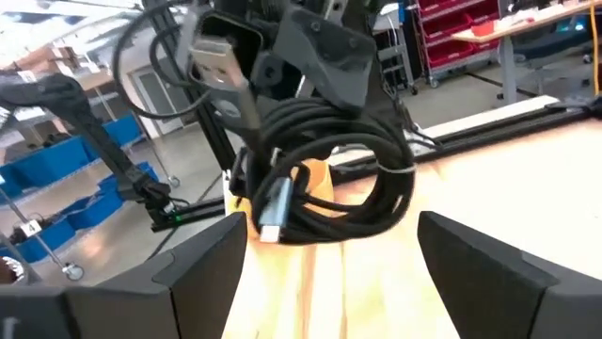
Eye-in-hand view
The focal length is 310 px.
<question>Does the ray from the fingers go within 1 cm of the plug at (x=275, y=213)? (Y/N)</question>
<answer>N.</answer>
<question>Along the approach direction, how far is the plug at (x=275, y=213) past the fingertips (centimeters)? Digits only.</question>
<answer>0.8</answer>
